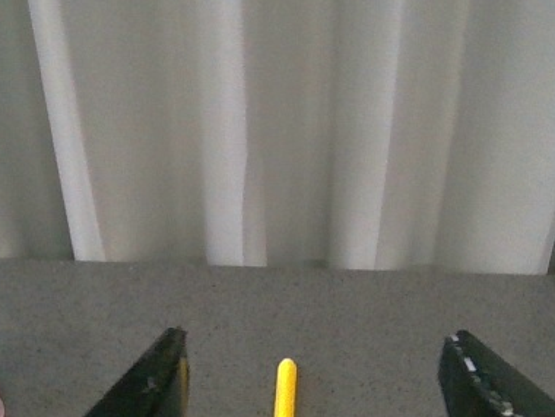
Prompt: I want the one farther from the camera, the point at (x=498, y=29) or the point at (x=180, y=207).
A) the point at (x=180, y=207) B) the point at (x=498, y=29)
Response: A

Prompt: Straight-line distance, the point at (x=180, y=207) to the point at (x=354, y=286)?
A) 54 millimeters B) 87 millimeters C) 219 millimeters D) 138 millimeters
Response: C

Prompt: depth from camera for the point at (x=336, y=142)
A) 618 millimeters B) 60 millimeters C) 283 millimeters D) 130 millimeters
Response: A

Prompt: Distance of the point at (x=529, y=123) from the lens?
A) 5435 millimeters B) 2570 millimeters C) 574 millimeters D) 1215 millimeters
Response: C

Prompt: How far off is the point at (x=155, y=226) from whoever took this picture?
A) 1320 millimeters B) 673 millimeters C) 343 millimeters
Response: B

Prompt: Please report the distance between the lens and the point at (x=519, y=88).
A) 347 millimeters B) 566 millimeters
Response: B

